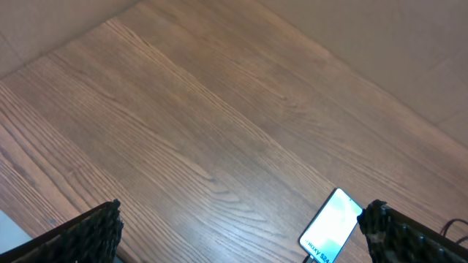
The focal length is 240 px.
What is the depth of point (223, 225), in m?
0.451
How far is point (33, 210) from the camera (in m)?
0.396
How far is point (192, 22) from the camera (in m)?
0.652
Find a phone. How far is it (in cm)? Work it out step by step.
Position in the image: (327, 233)
Edge pixels: (316, 216), (347, 238)
Apparent size = sqrt((347 - 316)^2 + (238 - 216)^2) = 38 px
Real size: about 7.9 cm
Distance = focal length * real size / apparent size = 240 * 7.9 / 38 = 49.9 cm
